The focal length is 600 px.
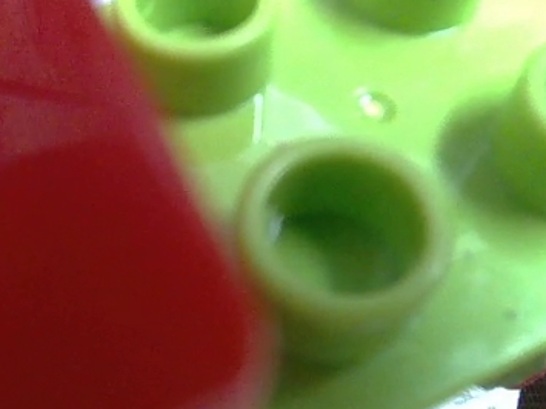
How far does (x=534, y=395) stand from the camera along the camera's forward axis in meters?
0.094

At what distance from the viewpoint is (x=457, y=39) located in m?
0.062

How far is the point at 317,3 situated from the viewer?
0.205 feet

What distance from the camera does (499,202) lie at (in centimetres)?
5.4

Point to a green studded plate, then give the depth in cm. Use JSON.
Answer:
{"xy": [462, 114], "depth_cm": 5.7}

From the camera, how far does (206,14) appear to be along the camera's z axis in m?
0.057

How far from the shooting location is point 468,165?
0.055 metres

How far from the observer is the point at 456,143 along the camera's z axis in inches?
2.20
